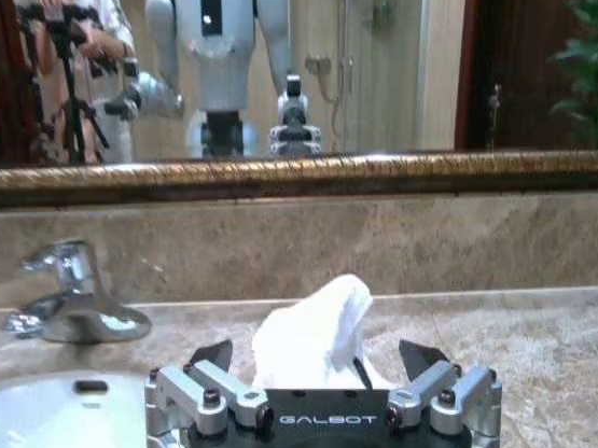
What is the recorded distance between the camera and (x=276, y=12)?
4.126 feet

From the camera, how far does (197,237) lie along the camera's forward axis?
0.54 m

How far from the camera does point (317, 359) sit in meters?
0.28

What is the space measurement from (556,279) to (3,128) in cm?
237.5

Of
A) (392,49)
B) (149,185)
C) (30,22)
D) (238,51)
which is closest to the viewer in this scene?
(149,185)

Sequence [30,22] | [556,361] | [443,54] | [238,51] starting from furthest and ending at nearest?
[443,54] → [30,22] → [238,51] → [556,361]

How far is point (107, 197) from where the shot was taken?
53.2 centimetres

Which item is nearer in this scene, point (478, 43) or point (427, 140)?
point (478, 43)

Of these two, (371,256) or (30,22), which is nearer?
(371,256)

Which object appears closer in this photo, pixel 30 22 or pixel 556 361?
pixel 556 361

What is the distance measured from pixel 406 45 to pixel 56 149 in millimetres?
2114

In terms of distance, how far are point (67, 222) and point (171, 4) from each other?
31.12 inches

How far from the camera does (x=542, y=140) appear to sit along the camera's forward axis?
127.5cm

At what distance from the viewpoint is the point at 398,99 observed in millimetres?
2563

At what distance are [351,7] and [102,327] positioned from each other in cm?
275.7

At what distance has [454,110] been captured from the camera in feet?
5.73

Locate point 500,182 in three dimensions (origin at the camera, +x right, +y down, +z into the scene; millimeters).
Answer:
(305, -47, 527)

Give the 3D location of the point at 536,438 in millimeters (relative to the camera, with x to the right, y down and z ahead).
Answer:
(232, 158, 336)

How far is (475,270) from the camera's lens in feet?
1.81

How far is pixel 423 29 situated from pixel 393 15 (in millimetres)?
620

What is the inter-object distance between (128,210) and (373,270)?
386mm

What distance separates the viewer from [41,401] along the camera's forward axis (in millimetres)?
457

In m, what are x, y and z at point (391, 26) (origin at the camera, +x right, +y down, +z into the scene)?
(0.709, -1.133, 2.683)
